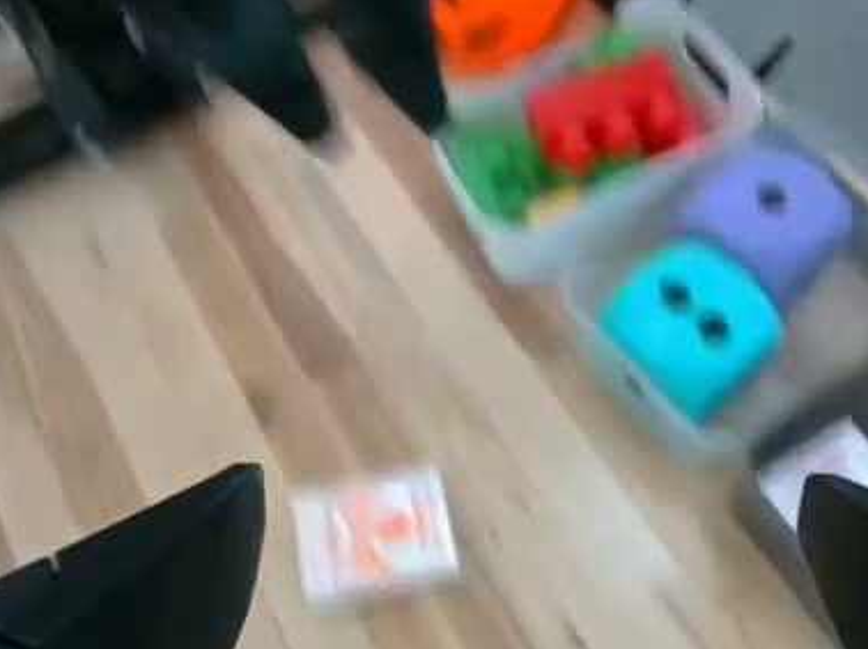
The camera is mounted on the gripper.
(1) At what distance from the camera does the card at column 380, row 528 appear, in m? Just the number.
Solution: 0.444
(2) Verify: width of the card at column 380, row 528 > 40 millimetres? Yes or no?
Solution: yes
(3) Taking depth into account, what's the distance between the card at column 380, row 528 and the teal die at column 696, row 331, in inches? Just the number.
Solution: 8.5
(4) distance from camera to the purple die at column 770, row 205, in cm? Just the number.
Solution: 43.3
